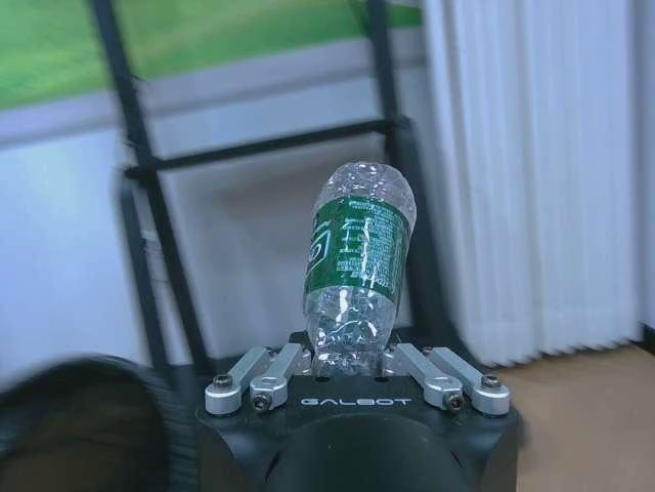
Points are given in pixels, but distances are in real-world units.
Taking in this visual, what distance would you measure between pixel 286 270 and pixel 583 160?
685mm

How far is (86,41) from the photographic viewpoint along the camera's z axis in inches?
34.93

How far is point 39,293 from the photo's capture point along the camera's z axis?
1038mm

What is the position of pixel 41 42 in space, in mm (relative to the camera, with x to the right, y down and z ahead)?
(-628, -463, 890)

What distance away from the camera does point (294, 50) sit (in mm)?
884

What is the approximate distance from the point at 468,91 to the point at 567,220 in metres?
0.332

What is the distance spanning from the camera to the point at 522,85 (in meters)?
0.758

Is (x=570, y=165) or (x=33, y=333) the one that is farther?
(x=33, y=333)

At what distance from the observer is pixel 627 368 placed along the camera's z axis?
2.748ft

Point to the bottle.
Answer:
(352,262)

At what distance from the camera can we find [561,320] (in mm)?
861

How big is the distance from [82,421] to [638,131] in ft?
3.341

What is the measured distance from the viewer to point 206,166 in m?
0.939

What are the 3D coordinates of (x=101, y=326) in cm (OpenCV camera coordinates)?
(-58.6, 20.4, 105.8)

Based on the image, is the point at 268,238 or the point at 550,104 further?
the point at 268,238

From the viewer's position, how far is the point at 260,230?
0.983 m

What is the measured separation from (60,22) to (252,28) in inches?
16.70

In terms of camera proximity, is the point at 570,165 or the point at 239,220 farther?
the point at 239,220
